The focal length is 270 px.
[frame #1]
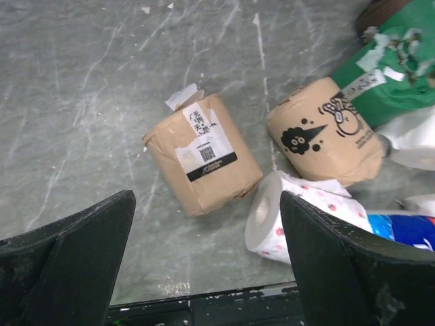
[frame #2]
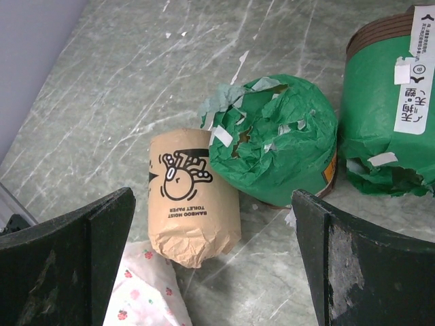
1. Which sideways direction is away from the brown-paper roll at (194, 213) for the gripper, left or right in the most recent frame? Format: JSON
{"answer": "right"}
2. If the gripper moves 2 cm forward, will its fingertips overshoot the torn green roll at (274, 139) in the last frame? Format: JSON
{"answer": false}
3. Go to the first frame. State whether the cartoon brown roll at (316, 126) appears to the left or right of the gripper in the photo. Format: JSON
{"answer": "right"}
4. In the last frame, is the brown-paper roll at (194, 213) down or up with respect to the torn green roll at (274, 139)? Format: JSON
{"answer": "down"}
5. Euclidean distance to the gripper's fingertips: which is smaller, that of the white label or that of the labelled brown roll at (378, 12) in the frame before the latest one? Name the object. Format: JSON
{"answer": "white label"}
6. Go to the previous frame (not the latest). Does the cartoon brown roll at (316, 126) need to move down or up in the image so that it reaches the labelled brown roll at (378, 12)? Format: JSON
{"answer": "up"}
